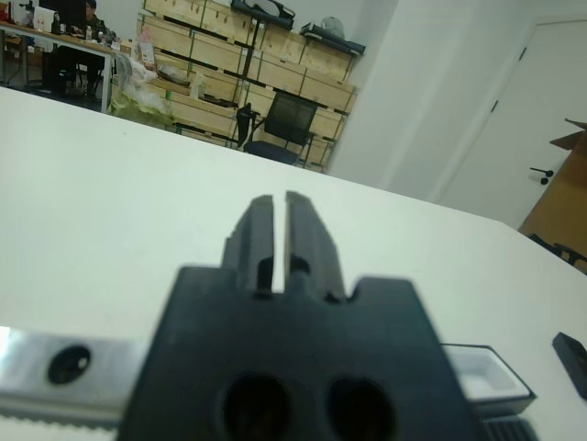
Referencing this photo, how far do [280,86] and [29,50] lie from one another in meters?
2.863

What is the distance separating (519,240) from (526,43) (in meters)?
2.828

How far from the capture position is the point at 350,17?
9.297 feet

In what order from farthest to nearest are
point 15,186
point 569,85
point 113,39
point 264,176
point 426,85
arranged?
point 113,39 > point 426,85 > point 569,85 > point 264,176 > point 15,186

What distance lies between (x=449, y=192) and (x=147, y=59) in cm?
326.7

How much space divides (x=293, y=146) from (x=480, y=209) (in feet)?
6.097

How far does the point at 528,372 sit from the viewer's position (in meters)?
0.252

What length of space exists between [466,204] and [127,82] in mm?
3198

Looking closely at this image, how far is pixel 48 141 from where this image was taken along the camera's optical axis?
0.389m

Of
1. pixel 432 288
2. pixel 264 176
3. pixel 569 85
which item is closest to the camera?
pixel 432 288

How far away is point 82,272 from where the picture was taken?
20.2 cm

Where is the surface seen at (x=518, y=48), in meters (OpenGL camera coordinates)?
(2.210, 1.588, -2.390)

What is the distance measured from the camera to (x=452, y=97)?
2569 mm

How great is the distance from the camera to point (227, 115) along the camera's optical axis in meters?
2.637

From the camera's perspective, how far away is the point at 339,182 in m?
0.701

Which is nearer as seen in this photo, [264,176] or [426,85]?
[264,176]

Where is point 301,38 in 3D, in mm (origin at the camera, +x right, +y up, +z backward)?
(236, 1804, -2655)

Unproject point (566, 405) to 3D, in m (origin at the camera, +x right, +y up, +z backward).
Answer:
(0.257, -0.164, -0.223)

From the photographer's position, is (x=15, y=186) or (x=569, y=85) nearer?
(x=15, y=186)

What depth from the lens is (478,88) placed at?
2.536 meters

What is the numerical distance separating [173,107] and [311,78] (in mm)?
1360

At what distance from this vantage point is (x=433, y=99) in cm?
257.8
